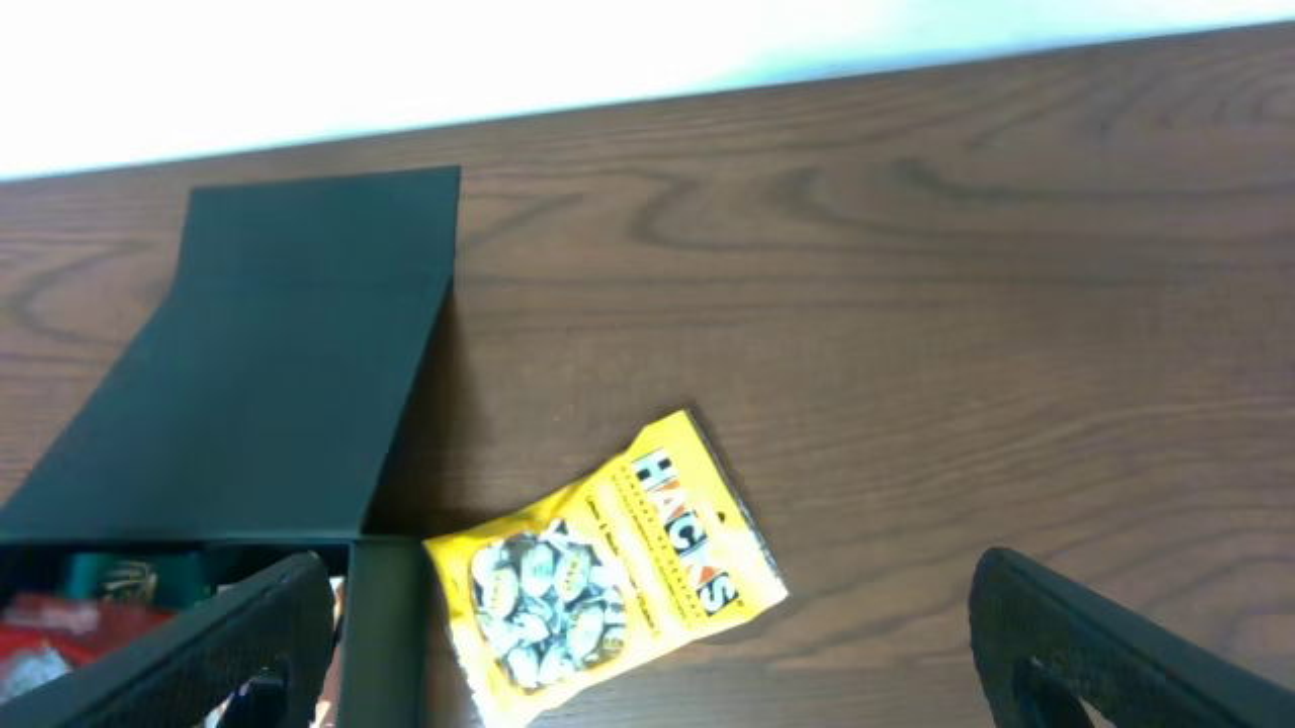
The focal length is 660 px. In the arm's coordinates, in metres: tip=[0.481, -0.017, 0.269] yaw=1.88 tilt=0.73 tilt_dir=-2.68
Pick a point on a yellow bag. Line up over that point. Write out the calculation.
Yellow bag: at (622, 569)
Going straight down, the gripper lands at: (706, 571)
Offset right in the image ≈ -0.043 m
Offset up in the image ≈ 0.000 m
Image right, in the arm's axes = (cos(yaw), sin(yaw)) = (cos(1.88), sin(1.88)) = (-0.304, 0.953)
Image up, in the arm's axes = (-sin(yaw), cos(yaw)) = (-0.953, -0.304)
Move = offset right × image right + offset up × image up = -0.043 × (-0.304, 0.953) + 0.000 × (-0.953, -0.304) = (0.013, -0.041) m
Target = tip + move = (0.481, -0.017) + (0.013, -0.041) = (0.494, -0.058) m
Length of the move = √(0.013² + (-0.041)²) = 0.043 m
Already lined up (within 0.02 m)? 0.043 ≥ 0.02, so no
